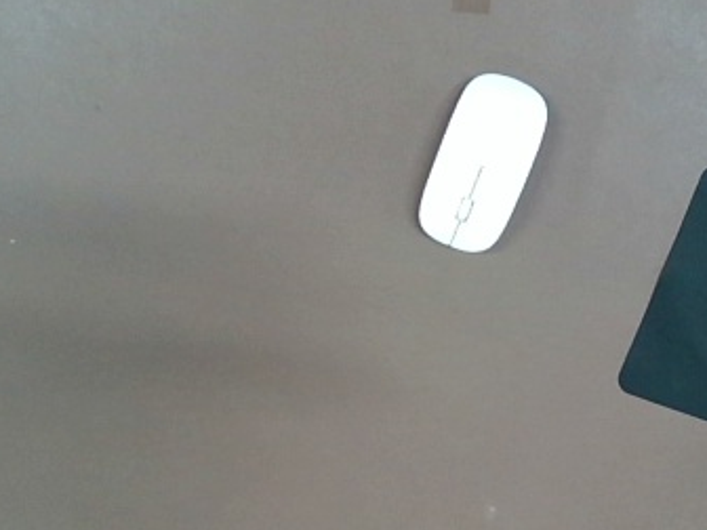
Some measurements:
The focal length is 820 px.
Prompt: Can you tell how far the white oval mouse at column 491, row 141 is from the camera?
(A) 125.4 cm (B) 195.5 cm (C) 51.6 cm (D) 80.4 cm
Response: C

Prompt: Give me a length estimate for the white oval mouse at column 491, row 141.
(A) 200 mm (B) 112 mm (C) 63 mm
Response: B

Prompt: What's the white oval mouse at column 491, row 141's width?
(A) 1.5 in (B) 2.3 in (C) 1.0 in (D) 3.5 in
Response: B

